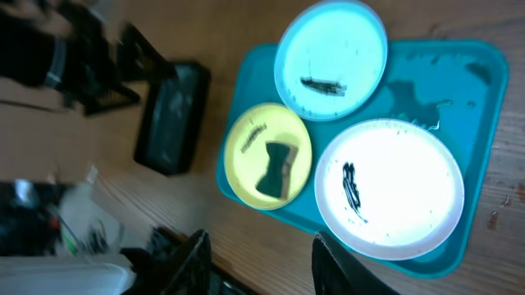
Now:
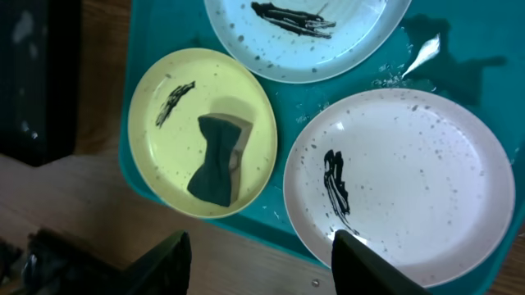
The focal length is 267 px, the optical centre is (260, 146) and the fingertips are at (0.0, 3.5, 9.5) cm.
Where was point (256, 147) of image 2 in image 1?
[300, 163]
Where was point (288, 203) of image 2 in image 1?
[318, 200]
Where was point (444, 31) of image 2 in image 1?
[411, 87]
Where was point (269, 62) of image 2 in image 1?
[310, 111]
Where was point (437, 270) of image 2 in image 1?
[423, 245]
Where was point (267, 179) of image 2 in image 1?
[304, 182]
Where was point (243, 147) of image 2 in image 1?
[291, 162]
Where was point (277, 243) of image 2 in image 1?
[311, 229]
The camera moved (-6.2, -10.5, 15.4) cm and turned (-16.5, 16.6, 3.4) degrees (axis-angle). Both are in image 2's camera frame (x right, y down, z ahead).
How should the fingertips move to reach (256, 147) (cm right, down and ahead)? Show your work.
Match in image 1: (300, 163)
Lens distortion: small
Without the rotation = (300, 163) rotated by (16.5, -16.6, -3.4) degrees = (220, 84)
Shift in y = 84 − 147 = -63 px
Pixels from centre = 84 − 146 = -62 px
Depth = (focal length × move down − pixels from centre × move ahead) ÷ shift = (267 × (-10.5) − (-62) × 15.4) ÷ (-63) = (-2803.5 − (-954.8)) ÷ (-63) = -1848.7 ÷ (-63) = 29.3 cm
Right of the camera = (x − centre x) × depth ÷ focal length = (256 − 260) × 29.3 ÷ 267 = -0.4 cm
Down from the camera = (y − centre y) × depth ÷ focal length = (147 − 146) × 29.3 ÷ 267 = 0.1 cm
Offset = (right, down, depth) − fingertips = (-0.4, 0.1, 29.3) − (0.0, 3.5, 9.5) = (-0.4, -3.4, 19.8) cm
If I closed now, would that point be between the fingertips? no
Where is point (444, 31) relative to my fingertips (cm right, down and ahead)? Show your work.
Match in image 1: (411, 87)
Lens distortion: small
Without the rotation = (411, 87) rotated by (16.5, -16.6, -3.4) degrees = (326, 3)
Shift in x = 326 − 444 = -118 px
Pixels from centre = 326 − 260 = 66 px
Depth = (focal length × move right − pixels from centre × move ahead) ÷ shift = (267 × (-6.2) − 66 × 15.4) ÷ (-118) = (-1655.4 − 1016.4) ÷ (-118) = -2671.8 ÷ (-118) = 22.6 cm
Right of the camera ≈ 15.8 cm
Down from the camera ≈ -9.9 cm
Offset = (right, down, depth) − fingertips = (15.8, -9.9, 22.6) − (0.0, 3.5, 9.5) = (15.8, -13.4, 13.1) cm
If I closed now, would that point be between the fingertips? no
